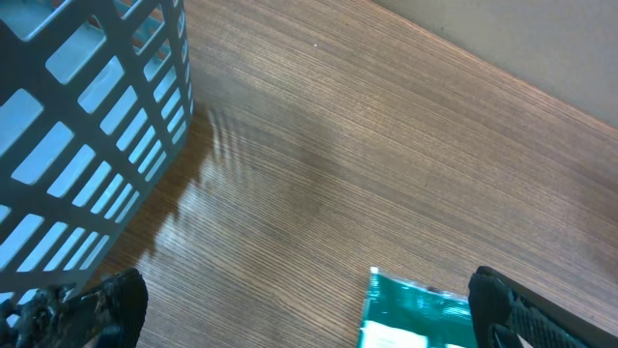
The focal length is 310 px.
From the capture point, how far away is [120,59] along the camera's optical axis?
0.145m

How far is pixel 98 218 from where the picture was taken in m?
0.194

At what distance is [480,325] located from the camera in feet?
0.284

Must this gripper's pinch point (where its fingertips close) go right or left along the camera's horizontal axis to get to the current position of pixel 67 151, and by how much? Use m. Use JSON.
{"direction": "left", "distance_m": 0.106}

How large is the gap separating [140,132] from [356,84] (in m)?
0.248

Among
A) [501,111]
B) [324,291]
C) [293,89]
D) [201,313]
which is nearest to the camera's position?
[201,313]

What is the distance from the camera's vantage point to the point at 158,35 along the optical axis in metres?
0.166

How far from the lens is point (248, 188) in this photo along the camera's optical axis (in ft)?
1.001

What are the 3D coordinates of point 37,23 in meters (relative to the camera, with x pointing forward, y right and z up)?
(0.319, -0.280, 0.155)

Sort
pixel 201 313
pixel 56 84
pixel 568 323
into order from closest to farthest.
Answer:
pixel 568 323 → pixel 56 84 → pixel 201 313

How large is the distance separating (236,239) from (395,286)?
0.153m

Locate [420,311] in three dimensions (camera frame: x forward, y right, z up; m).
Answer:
(0.283, 0.100, -0.124)

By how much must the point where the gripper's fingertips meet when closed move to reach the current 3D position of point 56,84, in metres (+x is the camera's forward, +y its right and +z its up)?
(0.020, -0.094, 0.067)

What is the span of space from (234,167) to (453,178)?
0.235m

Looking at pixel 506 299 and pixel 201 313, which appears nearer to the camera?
pixel 506 299

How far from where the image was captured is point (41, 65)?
0.346ft

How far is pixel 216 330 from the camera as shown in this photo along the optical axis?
0.259 metres

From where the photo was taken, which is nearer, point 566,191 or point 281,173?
point 281,173

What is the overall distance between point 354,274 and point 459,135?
204 millimetres

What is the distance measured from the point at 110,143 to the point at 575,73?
48.9 cm

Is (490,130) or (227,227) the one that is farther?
(490,130)

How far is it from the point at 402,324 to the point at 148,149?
0.251 metres

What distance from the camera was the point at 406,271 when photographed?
30.0 cm

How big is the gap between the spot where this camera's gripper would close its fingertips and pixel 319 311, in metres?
0.201

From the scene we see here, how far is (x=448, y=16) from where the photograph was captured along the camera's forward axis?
39.2cm

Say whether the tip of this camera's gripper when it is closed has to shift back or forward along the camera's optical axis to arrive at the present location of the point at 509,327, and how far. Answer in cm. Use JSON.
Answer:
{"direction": "back", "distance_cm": 2.1}

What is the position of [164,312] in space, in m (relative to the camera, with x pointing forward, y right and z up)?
(0.258, -0.121, -0.114)
